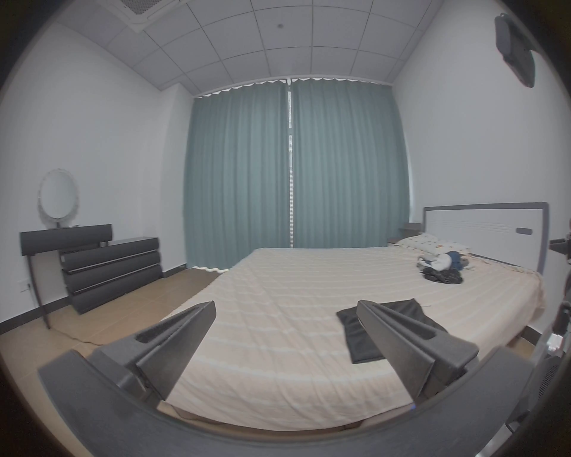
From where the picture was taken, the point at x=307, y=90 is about 1.78 meters away.
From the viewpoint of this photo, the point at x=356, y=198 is 1.86 meters away.
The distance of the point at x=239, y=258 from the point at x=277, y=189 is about 1.06 meters.
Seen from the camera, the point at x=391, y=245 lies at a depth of 1.82 meters.
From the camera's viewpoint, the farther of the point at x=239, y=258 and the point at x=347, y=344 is the point at x=239, y=258.
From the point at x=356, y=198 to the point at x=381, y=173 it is 0.53 meters.
